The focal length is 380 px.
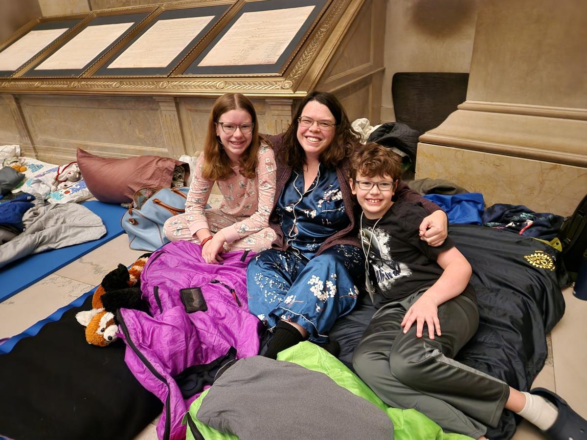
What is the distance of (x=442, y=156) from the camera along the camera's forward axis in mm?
2619

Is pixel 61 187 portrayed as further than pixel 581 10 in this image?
Yes

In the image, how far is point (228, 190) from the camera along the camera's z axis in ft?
7.47

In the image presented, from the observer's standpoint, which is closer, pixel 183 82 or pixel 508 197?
pixel 508 197

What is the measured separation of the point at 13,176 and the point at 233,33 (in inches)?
104

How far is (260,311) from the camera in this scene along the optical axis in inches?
68.2

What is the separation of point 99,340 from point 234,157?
1119mm

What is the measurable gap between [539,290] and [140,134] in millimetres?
3713

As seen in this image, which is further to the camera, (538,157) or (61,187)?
(61,187)

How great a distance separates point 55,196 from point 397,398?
3.64 meters

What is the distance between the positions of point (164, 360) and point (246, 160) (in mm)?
1074

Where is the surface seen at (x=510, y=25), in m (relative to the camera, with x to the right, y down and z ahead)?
(1.30, -1.17, 2.28)

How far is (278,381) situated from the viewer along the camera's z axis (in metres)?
1.26

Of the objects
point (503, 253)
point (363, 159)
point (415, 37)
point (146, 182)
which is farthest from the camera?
point (415, 37)

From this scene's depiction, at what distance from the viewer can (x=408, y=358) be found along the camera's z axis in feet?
4.28

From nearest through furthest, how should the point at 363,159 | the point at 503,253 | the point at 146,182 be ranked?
the point at 363,159
the point at 503,253
the point at 146,182

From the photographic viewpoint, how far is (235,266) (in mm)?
2068

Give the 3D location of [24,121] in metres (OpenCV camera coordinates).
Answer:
(-3.29, -1.20, 4.67)

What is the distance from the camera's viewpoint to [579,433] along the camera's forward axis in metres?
1.23

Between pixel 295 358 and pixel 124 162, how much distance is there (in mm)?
2653

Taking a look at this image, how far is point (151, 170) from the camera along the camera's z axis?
325 centimetres

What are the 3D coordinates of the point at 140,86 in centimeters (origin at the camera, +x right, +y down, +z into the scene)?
(-145, -126, 360)

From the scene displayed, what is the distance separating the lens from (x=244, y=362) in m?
1.37
